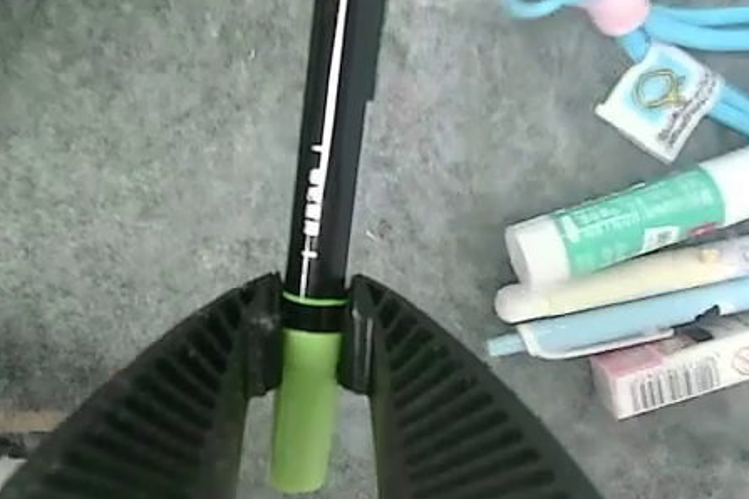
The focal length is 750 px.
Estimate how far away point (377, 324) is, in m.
0.121
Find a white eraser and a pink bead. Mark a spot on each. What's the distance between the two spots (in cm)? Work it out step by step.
White eraser: pixel (721, 352), depth ≈ 23.7 cm
Pink bead: pixel (620, 9), depth ≈ 21.8 cm
Difference across the image ≈ 11.0 cm
Depth difference = 23.7 - 21.8 = 1.9 cm
Distance = sqrt(difference across the image^2 + depth difference^2) = sqrt(11.0^2 + 1.9^2) = 11.2 cm
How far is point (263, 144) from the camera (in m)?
0.219
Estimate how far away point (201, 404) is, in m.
0.100
